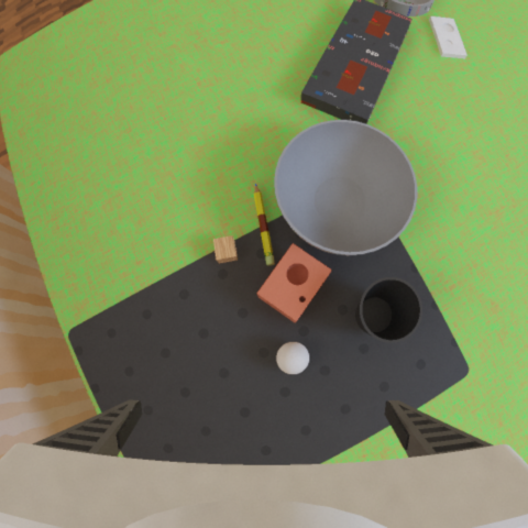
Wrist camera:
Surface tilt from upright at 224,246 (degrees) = 90
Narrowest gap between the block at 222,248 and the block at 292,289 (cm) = 5.1
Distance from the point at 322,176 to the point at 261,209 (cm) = 9.7
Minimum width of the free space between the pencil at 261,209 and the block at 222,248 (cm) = 3.6
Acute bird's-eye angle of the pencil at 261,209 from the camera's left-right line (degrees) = 80
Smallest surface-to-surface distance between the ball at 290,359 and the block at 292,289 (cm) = 2.4
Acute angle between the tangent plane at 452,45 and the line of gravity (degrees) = 86
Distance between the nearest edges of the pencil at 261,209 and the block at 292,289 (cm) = 0.8
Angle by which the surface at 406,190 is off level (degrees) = 72
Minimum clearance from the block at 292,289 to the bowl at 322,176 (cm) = 1.1
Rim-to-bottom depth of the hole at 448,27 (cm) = 0.6
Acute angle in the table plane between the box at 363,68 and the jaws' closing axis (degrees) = 64
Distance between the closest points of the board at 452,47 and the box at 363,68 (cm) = 4.7
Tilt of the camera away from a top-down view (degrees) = 11
